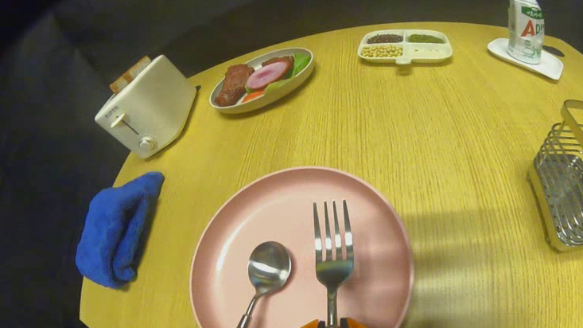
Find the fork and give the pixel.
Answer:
(333, 263)

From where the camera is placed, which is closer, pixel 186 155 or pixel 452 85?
pixel 452 85

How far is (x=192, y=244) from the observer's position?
0.959 feet

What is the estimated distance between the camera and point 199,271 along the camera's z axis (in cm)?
23.0

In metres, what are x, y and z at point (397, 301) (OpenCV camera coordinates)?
(0.074, 0.110, 0.150)

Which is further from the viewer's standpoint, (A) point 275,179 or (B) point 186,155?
(B) point 186,155

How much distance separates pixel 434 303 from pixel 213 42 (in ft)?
2.738

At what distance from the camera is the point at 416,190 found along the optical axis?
220mm

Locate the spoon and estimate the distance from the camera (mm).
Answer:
(261, 283), 207 mm

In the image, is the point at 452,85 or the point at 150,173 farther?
the point at 150,173

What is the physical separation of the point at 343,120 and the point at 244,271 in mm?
231

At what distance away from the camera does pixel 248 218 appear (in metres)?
0.265

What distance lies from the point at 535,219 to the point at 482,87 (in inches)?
8.88

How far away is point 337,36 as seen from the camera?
545 millimetres

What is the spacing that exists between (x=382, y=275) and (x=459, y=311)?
73 mm

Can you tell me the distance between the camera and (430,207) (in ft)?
0.667

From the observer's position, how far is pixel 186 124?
1.661ft

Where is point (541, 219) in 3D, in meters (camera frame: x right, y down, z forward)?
(0.220, 0.040, 0.148)

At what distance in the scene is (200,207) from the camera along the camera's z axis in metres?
0.326

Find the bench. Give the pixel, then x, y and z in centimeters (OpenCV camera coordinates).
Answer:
(456, 147), at (16.6, -2.8, 23.3)

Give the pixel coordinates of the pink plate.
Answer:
(376, 242)
